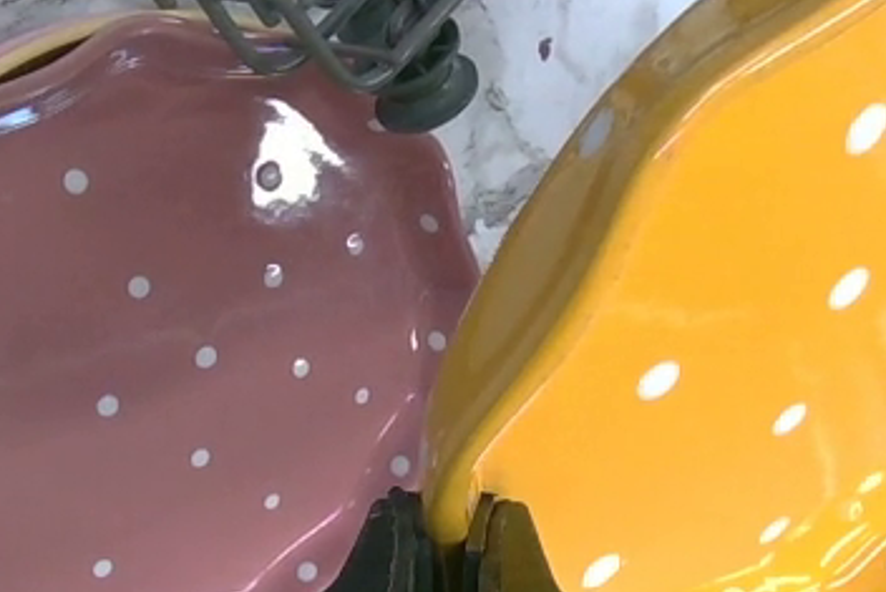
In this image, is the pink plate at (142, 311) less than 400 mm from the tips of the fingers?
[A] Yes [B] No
A
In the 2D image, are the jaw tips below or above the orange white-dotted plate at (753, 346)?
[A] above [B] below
B
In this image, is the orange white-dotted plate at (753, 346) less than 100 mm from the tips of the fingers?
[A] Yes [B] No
A
